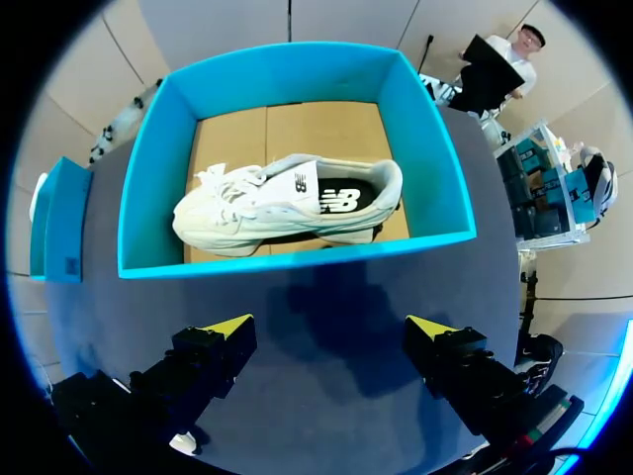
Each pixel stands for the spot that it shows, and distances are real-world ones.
What is the direct line distance between point [177, 344] and point [190, 185]? A rough figure will do.
I get 308 mm.
Quick check: how far is point [377, 386] from point [270, 280]? A rough figure will do.
Estimated: 242 mm.
Need depth of point [377, 386] from the camera. A rough figure will do.
Estimated at 276 mm.
